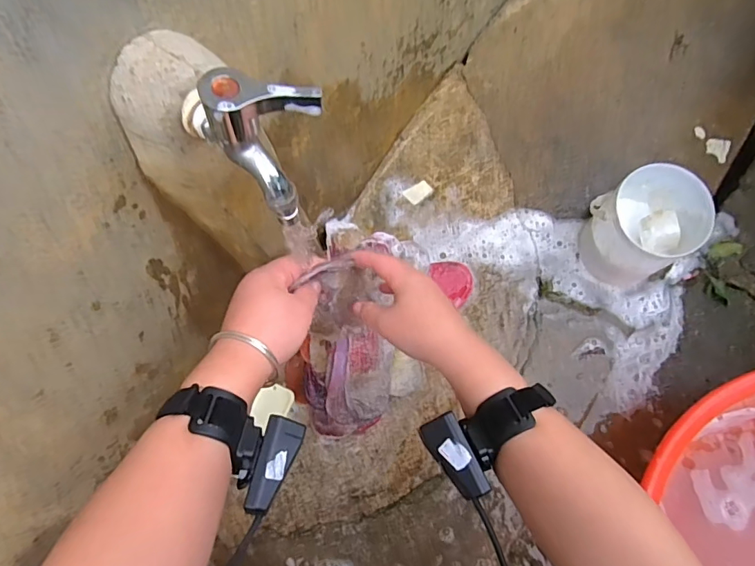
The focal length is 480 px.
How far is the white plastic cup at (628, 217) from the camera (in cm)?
67.1
